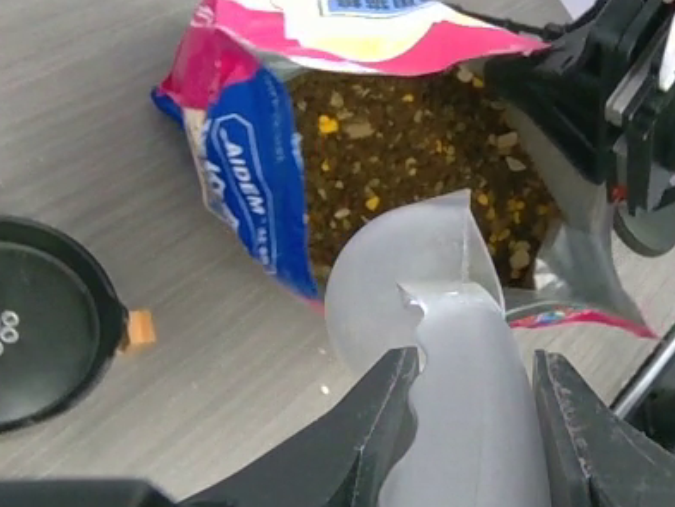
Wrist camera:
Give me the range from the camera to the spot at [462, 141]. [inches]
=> roughly 15.1 inches
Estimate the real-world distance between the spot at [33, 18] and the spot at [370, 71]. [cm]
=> roughly 36.3 centimeters
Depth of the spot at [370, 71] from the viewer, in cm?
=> roughly 31.7 centimeters
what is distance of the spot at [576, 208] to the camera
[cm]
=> roughly 35.5 centimeters
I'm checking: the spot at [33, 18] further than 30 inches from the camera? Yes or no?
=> no
